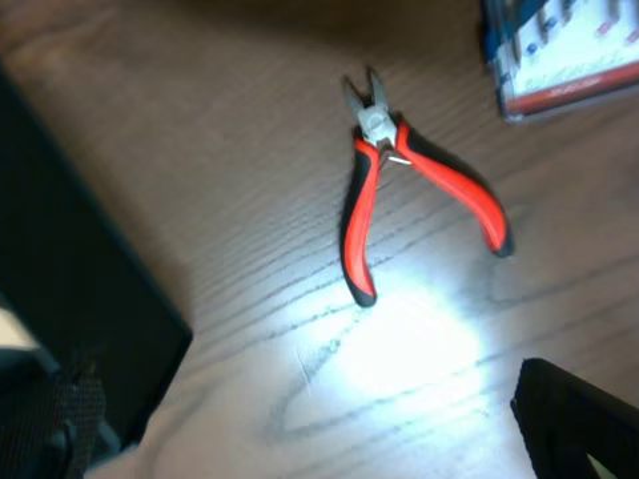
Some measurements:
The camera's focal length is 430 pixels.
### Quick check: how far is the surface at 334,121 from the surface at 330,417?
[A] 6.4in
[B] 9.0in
A

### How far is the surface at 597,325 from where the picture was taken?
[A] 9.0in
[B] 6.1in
A

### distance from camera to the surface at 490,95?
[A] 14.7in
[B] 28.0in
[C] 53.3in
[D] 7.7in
D

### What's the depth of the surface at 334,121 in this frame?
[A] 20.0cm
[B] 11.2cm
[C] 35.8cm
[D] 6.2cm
A

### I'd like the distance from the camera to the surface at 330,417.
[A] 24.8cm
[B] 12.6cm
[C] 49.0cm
A

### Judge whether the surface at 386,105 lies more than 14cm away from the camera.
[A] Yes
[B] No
A

